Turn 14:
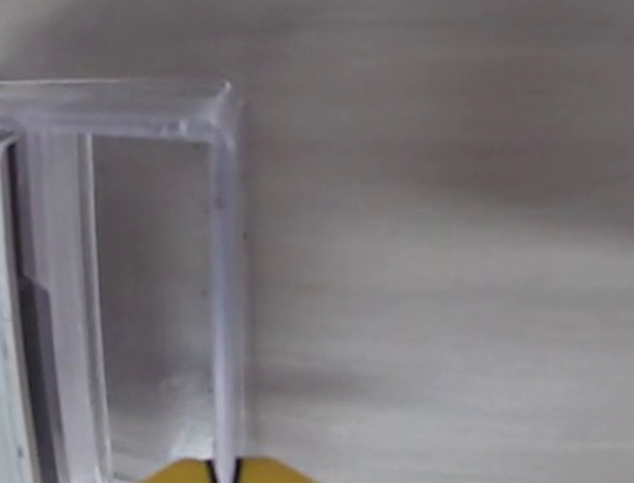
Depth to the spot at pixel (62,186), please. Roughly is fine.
6 in.
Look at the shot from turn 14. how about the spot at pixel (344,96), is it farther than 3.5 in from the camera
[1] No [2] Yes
[2]
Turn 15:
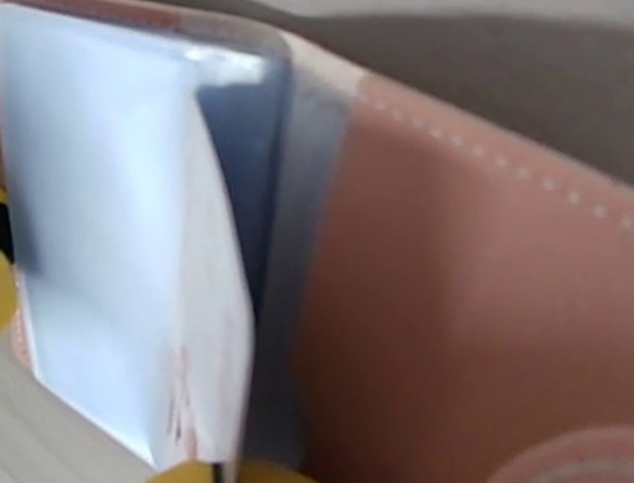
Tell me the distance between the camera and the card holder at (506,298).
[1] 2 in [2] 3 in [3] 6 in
[2]
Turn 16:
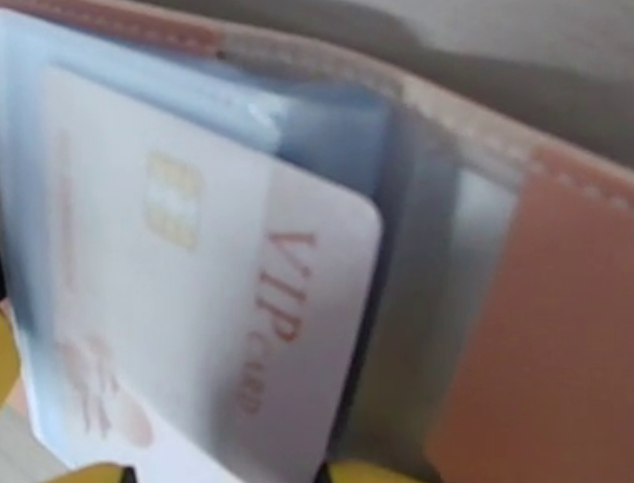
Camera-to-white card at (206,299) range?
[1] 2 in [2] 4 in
[2]
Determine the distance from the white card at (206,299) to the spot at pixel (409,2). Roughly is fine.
2 in.
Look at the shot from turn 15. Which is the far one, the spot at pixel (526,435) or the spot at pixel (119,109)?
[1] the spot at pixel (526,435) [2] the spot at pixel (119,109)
[2]
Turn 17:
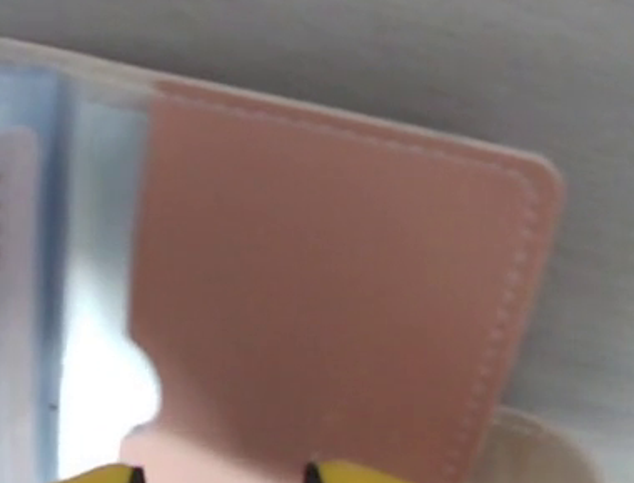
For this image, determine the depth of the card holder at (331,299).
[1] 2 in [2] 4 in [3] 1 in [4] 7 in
[2]
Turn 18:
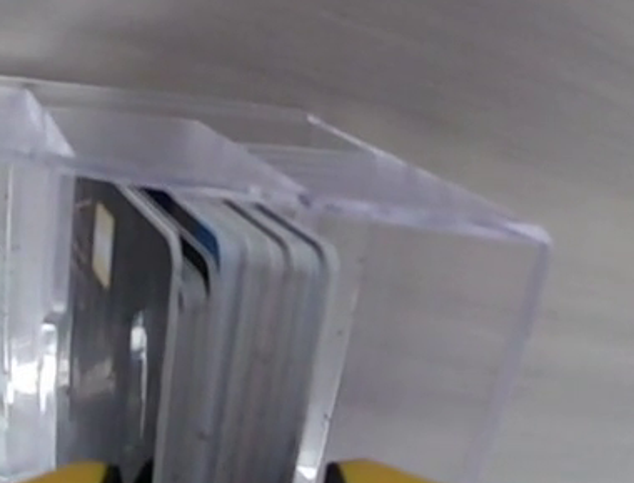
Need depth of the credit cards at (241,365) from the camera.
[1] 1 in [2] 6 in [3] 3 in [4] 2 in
[3]
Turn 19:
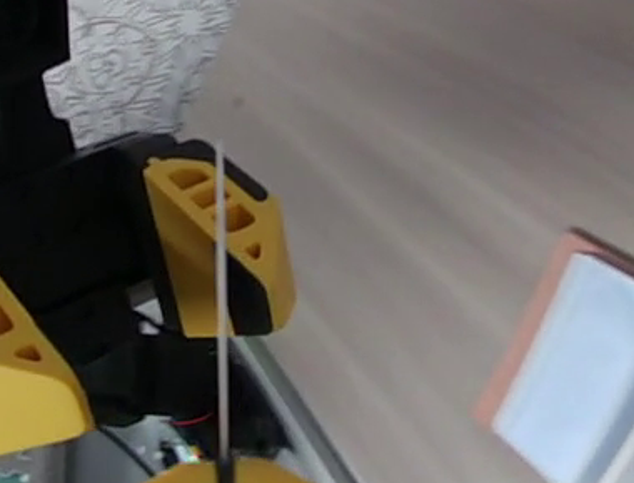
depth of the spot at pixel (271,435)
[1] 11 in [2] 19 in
[2]
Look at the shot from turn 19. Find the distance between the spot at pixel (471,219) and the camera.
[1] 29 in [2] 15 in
[2]
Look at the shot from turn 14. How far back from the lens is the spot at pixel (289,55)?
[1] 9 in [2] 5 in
[2]
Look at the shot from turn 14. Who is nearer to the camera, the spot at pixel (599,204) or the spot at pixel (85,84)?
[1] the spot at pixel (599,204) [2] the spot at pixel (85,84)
[1]
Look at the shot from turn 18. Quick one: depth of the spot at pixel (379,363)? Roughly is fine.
7 in.
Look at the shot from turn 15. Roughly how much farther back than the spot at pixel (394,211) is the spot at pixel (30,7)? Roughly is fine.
1 in.
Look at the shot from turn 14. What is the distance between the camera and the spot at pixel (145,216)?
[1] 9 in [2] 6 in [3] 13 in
[2]
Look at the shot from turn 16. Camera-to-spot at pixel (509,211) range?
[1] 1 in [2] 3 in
[2]
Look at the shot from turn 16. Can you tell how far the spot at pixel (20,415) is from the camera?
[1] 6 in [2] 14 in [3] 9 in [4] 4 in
[1]
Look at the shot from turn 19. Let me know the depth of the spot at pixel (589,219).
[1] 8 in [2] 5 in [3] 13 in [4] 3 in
[3]
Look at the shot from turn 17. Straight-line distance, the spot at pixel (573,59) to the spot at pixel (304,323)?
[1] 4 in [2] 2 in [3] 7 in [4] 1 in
[2]
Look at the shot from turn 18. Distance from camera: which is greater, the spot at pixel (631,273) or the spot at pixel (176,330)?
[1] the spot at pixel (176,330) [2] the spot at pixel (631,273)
[2]
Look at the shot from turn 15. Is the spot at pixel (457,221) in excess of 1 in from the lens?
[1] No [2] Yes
[2]
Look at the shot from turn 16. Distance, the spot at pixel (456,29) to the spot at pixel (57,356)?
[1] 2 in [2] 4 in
[2]
